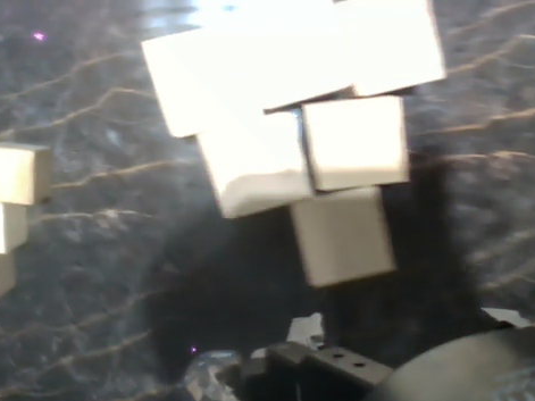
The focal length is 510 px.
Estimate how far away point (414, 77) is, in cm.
27.8
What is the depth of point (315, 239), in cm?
28.9
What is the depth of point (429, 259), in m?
0.349
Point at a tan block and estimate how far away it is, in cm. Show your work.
Pixel: (13, 172)
Endpoints: (10, 202), (15, 143)
Span in pixels = √((15 - 10)² + (202 - 143)²) = 59 px
Physical span ≈ 3.3 cm
Distance = focal length · physical span / span in pixels = 510 · 3.3 / 59 = 28.5 cm
